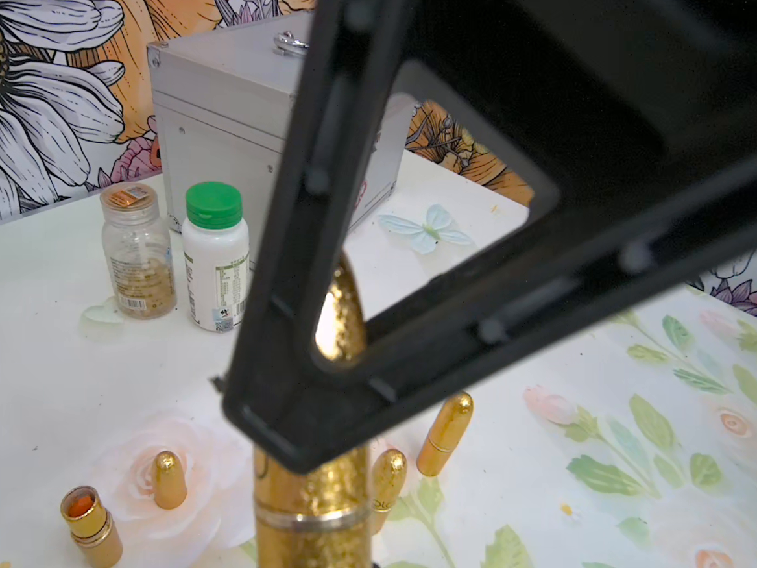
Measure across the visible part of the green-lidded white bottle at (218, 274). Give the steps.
Actual span ≈ 11.3 cm
Edges: (209, 182), (225, 331)
Span in pixels = sqrt((225 - 209)^2 + (331 - 182)^2) = 150 px
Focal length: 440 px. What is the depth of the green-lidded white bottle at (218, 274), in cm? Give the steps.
Distance = focal length * actual span / span in pixels = 440 * 11.3 / 150 = 33.1 cm
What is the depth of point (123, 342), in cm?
36.0
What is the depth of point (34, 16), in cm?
40.8
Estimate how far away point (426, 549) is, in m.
0.28
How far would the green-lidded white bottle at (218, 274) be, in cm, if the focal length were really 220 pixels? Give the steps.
Distance = focal length * actual span / span in pixels = 220 * 11.3 / 150 = 16.6 cm
